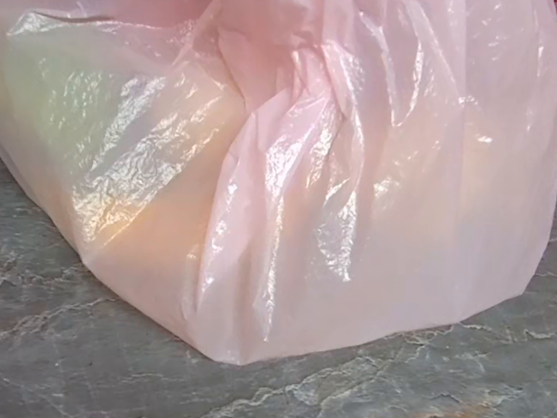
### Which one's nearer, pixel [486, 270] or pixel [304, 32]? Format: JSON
{"estimate": "pixel [304, 32]"}

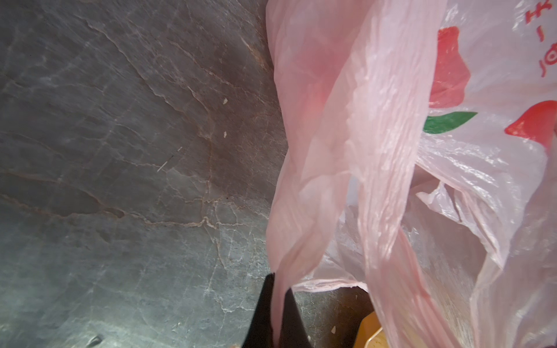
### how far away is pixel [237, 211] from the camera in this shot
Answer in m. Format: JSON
{"estimate_m": 0.183}

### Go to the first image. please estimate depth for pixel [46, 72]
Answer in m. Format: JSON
{"estimate_m": 0.241}

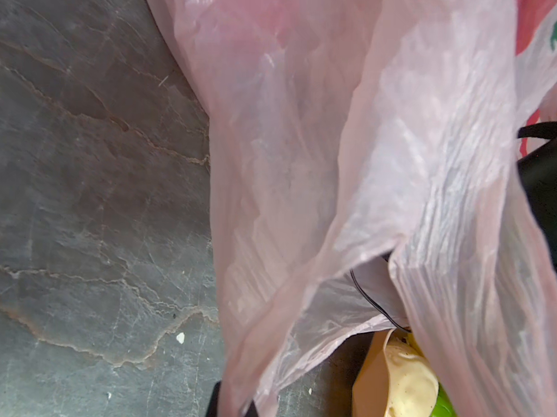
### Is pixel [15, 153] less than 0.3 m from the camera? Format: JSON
{"estimate": true}

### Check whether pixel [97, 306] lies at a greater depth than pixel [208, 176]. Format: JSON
{"estimate": false}

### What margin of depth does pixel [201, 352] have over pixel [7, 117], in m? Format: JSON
{"estimate_m": 0.072}

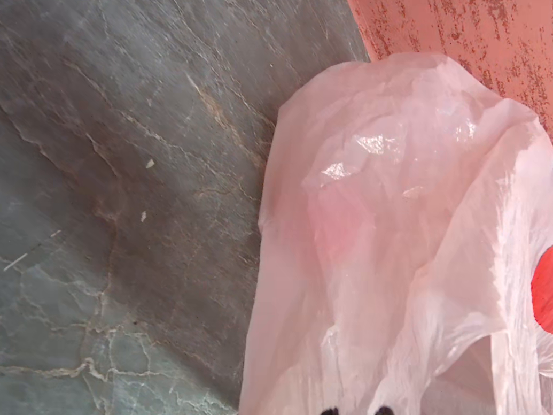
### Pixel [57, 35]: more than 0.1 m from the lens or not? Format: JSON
{"estimate": true}

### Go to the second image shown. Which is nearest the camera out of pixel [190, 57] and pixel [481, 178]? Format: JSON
{"estimate": "pixel [481, 178]"}

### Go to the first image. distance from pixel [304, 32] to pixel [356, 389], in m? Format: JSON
{"estimate_m": 0.134}

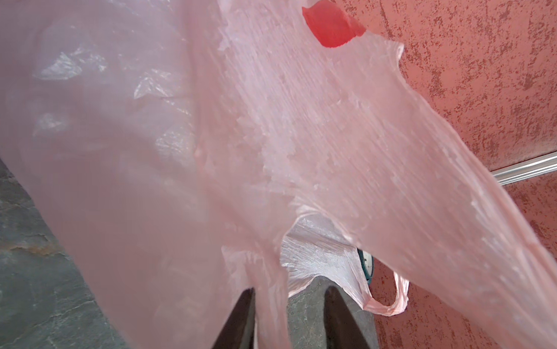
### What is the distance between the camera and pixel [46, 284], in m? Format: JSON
{"estimate_m": 0.195}

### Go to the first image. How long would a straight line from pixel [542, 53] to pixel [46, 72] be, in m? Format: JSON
{"estimate_m": 0.201}

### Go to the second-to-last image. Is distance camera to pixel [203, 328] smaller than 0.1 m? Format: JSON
{"estimate": false}

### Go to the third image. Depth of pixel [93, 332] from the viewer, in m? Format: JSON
{"estimate_m": 0.145}

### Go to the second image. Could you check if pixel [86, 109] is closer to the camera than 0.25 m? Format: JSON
{"estimate": true}

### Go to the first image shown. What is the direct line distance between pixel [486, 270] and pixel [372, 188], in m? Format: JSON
{"estimate_m": 0.087}

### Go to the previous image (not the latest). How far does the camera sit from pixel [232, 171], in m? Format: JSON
{"estimate_m": 0.274}

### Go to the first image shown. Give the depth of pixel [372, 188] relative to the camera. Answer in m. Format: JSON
{"estimate_m": 0.214}

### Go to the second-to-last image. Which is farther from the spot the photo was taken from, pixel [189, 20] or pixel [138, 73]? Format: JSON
{"estimate": "pixel [189, 20]"}

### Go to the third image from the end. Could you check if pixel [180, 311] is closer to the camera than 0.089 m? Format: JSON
{"estimate": false}

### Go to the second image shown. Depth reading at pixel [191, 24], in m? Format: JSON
{"estimate_m": 0.168}

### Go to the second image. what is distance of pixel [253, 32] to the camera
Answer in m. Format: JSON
{"estimate_m": 0.207}

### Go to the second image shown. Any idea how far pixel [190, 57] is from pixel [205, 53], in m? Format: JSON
{"estimate_m": 0.014}

